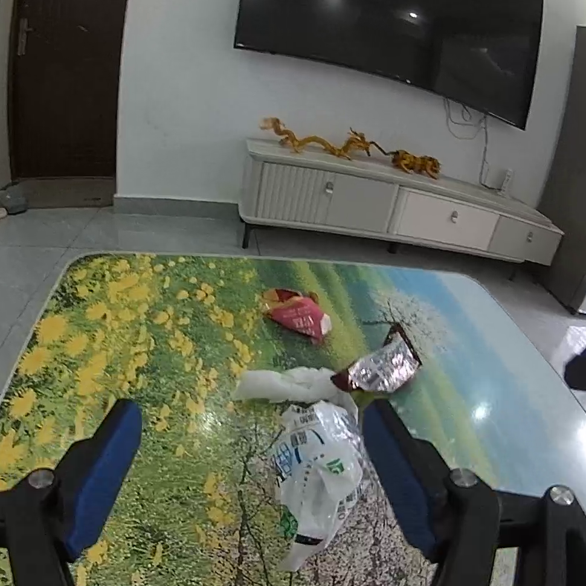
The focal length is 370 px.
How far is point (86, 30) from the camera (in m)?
1.615
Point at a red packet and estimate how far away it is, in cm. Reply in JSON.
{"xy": [298, 315], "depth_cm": 34.1}
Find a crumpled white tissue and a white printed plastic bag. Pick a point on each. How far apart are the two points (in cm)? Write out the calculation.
Crumpled white tissue: pixel (283, 384), depth ~ 26.7 cm
White printed plastic bag: pixel (316, 469), depth ~ 18.6 cm
Offset in the image plane ~ 3.3 cm
Depth offset = 26.7 - 18.6 = 8.1 cm
Straight-line distance = sqrt(offset in the image plane**2 + depth offset**2) = sqrt(3.3**2 + 8.1**2) = 8.7 cm
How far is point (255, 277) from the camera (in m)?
0.426
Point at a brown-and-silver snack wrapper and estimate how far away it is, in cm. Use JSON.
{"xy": [382, 369], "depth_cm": 26.9}
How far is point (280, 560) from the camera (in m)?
0.175
